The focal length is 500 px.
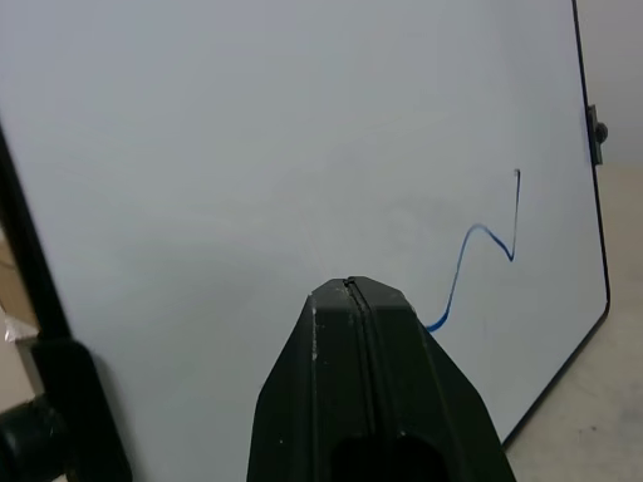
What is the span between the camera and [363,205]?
0.536ft

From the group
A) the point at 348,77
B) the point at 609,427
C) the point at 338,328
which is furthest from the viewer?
the point at 609,427

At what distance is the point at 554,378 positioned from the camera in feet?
0.827

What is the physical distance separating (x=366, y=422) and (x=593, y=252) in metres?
0.285

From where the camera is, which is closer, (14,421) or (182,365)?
(14,421)

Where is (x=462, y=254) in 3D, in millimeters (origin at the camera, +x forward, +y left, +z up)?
(201, -56, -5)

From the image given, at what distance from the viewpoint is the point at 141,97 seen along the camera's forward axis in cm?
11.5

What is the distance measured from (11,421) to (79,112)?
65mm

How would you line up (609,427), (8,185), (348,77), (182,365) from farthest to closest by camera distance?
(609,427) → (348,77) → (182,365) → (8,185)

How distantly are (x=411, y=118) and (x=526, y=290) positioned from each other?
10.9 centimetres

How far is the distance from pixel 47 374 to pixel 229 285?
0.047 m

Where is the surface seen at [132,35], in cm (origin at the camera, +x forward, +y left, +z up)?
(11.4, 4.4, 4.8)

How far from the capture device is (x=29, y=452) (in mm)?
91

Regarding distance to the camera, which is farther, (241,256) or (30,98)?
(241,256)

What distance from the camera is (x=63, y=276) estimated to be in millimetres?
100

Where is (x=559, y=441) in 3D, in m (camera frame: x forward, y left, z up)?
(0.215, -0.103, -0.087)

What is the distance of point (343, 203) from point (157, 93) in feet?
0.215

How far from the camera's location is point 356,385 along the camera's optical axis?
0.064m

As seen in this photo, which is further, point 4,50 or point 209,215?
point 209,215

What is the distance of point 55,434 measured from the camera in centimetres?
9.4

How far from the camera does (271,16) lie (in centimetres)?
14.2

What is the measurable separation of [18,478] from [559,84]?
0.295m

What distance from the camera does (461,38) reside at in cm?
20.9
